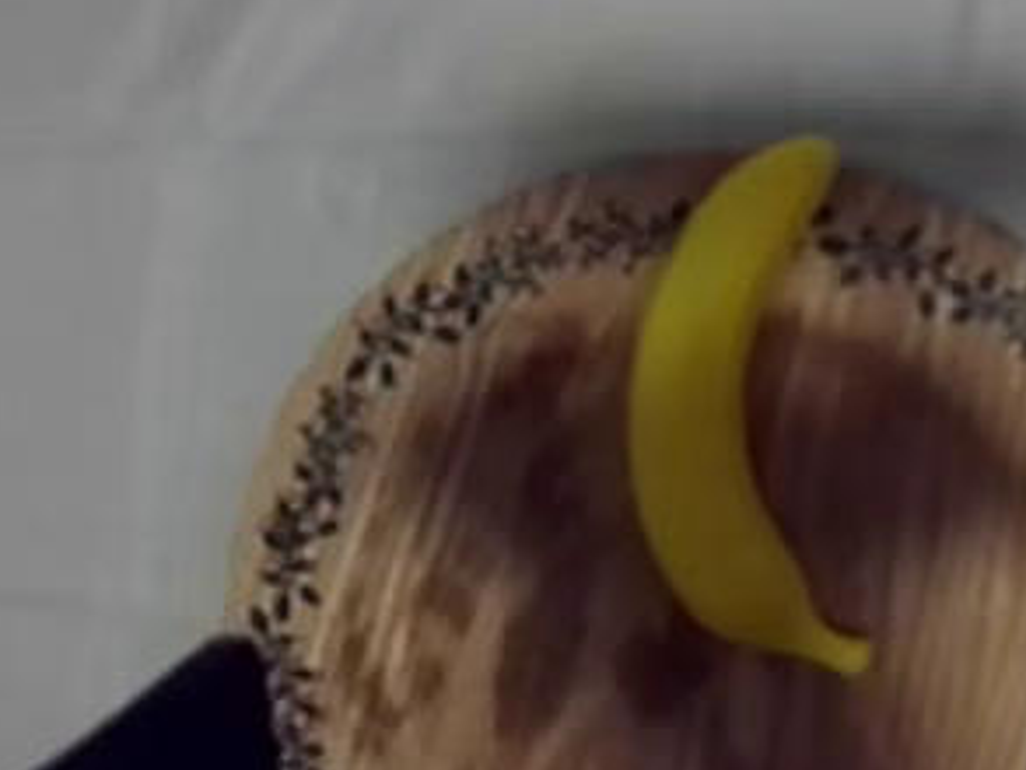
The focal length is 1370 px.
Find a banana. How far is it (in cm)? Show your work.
Pixel: (716, 544)
Opposite edges: (722, 178), (756, 646)
Span in pixels = √((756 − 722)² + (646 − 178)²) = 469 px
True span ≈ 12.9 cm
Depth = focal length × true span / span in pixels = 1370 × 12.9 / 469 = 37.7 cm
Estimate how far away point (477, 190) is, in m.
0.415
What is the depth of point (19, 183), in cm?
44.5
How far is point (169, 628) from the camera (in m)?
0.426
